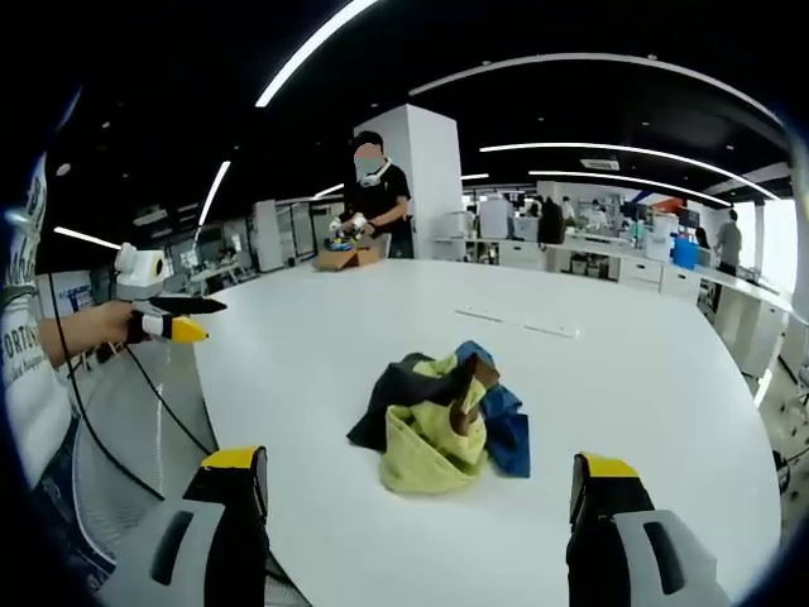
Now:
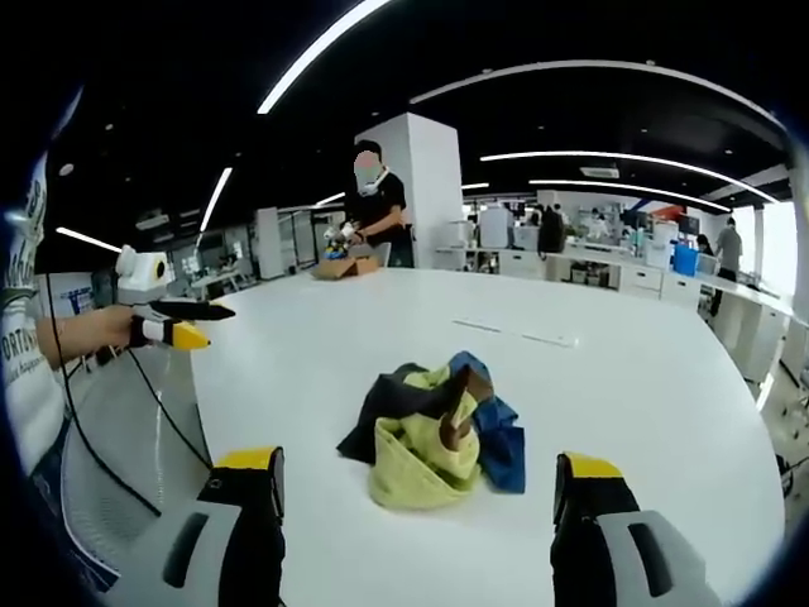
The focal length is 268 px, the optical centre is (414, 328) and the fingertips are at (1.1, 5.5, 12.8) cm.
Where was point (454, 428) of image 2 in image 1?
[464, 413]
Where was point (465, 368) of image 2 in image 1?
[473, 357]
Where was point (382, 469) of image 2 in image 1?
[393, 456]
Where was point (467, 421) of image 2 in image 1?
[475, 407]
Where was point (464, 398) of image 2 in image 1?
[473, 386]
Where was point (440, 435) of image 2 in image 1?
[450, 421]
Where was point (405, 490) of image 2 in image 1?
[415, 475]
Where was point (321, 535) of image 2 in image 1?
[333, 522]
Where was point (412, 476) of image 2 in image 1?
[423, 461]
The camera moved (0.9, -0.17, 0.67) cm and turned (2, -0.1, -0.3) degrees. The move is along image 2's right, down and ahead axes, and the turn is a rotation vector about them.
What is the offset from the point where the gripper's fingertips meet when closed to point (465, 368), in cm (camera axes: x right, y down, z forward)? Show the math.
Same point in image 1: (473, 357)
Lens distortion: small
With the camera's turn undone = (473, 357) rotated by (-2, 0.1, 0.3) degrees = (474, 367)
Disparity in x = 474 - 465 = 9 px, too small to triangulate
Depth by eye ≈ 24.8 cm
Right of the camera = (x - centre x) · depth / focal length = (465 - 414) · 24.8 / 268 = 4.7 cm
Down from the camera = (y - centre y) · depth / focal length = (368 - 328) · 24.8 / 268 = 3.7 cm
Offset = (right, down, depth) - fingertips = (4.7, 3.7, 24.8) - (1.1, 5.5, 12.8) = (3.6, -1.8, 12.0) cm
Between the fingers? no
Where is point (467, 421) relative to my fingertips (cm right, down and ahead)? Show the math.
Same point in image 1: (475, 407)
Lens distortion: small
With the camera's turn undone = (475, 407) rotated by (-2, 0.1, 0.3) degrees = (476, 418)
Disparity in x = 476 - 467 = 9 px, too small to triangulate
Depth by eye ≈ 21.7 cm
Right of the camera ≈ 4.5 cm
Down from the camera ≈ 8.0 cm
Offset = (right, down, depth) - fingertips = (4.5, 8.0, 21.7) - (1.1, 5.5, 12.8) = (3.4, 2.5, 8.9) cm
Between the fingers? no
